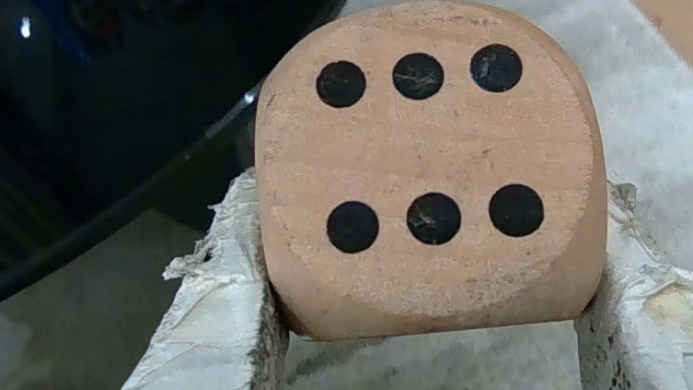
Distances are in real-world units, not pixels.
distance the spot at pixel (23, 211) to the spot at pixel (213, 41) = 6.5 in
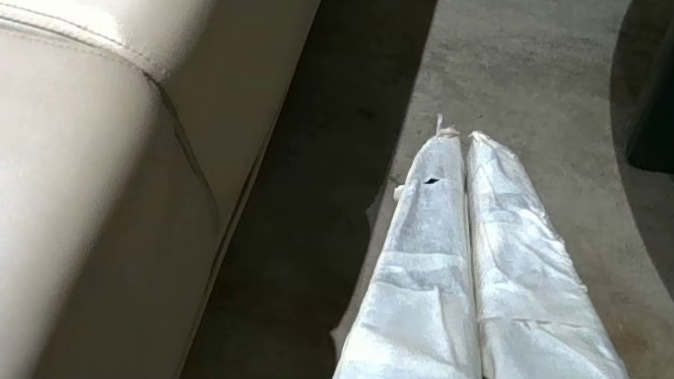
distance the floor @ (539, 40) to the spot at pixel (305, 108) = 14.0 in
